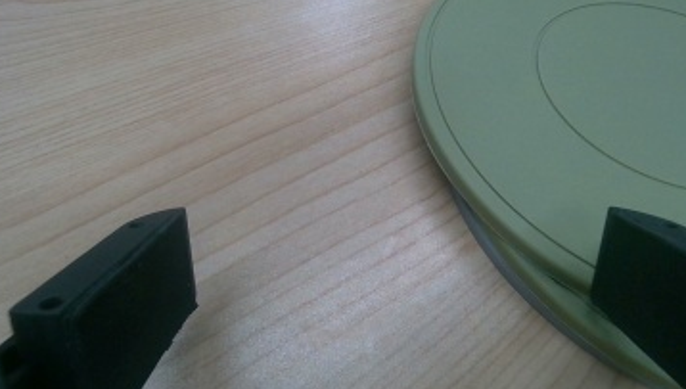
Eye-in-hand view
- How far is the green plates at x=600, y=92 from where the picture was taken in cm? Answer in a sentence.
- Its depth is about 12.2 centimetres.
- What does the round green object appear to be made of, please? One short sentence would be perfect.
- It appears to be made of plastic.
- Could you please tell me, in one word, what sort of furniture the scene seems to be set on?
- Table
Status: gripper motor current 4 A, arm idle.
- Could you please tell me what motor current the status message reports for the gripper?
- It reports 4 A.
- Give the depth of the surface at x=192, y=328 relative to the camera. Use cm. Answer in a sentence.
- It's roughly 10.4 centimetres from the lens.
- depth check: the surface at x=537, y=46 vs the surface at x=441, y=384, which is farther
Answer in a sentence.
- The surface at x=537, y=46 sits farther back.
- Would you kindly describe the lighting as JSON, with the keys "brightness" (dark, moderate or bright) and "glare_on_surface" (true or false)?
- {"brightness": "moderate", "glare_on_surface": true}
